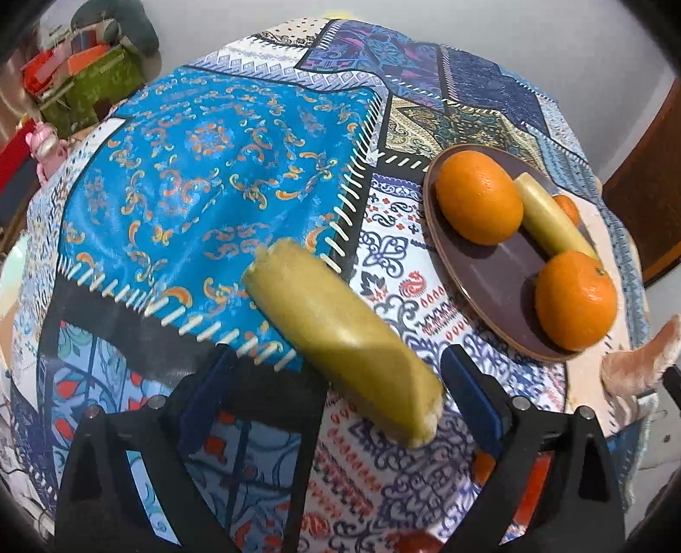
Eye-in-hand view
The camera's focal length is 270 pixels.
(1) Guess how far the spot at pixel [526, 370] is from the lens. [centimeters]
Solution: 13.2 cm
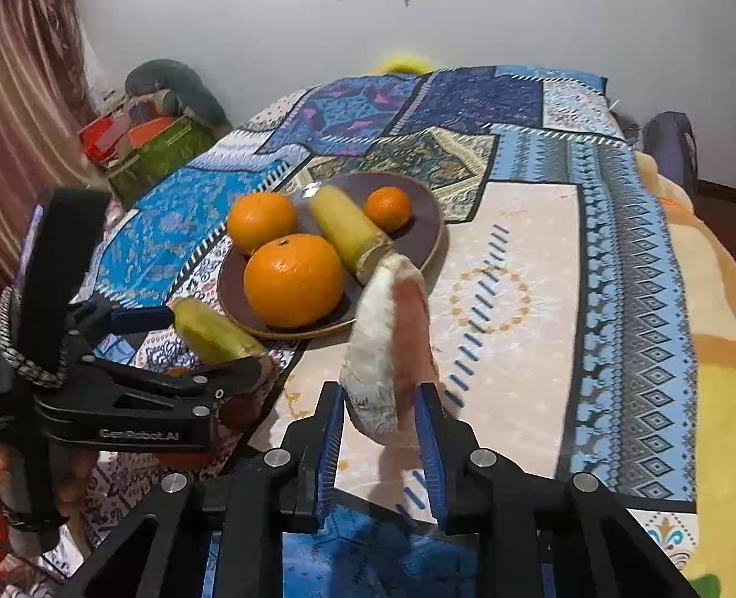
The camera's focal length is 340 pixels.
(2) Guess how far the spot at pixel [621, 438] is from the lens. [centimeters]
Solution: 12.9 cm
